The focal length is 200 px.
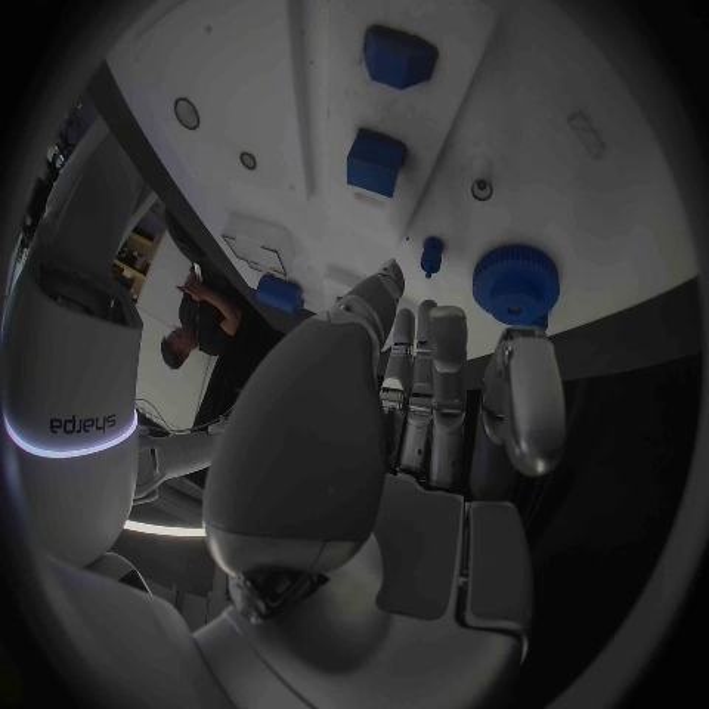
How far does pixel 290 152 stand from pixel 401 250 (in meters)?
0.08

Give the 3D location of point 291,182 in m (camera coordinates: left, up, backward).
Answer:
(0.038, 0.081, -0.097)

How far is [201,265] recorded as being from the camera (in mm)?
988

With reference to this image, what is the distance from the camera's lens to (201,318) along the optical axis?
43.53 inches

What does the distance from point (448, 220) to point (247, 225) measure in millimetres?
160

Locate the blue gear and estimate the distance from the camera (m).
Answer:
(517, 282), 0.087 m

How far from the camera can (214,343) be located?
120.4cm

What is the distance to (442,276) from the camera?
13.1 cm

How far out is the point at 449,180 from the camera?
2.84 inches

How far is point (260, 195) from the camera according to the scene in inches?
4.79

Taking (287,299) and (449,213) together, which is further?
(287,299)

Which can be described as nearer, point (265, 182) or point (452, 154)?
point (452, 154)

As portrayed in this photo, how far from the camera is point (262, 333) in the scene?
1.43 m

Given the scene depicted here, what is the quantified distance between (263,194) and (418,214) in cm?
11.0

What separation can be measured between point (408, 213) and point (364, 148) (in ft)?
0.13

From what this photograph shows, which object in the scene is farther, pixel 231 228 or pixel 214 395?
pixel 214 395

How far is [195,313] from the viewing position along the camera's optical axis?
42.87 inches

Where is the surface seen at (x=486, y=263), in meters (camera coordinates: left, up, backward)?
(-0.074, 0.043, -0.096)
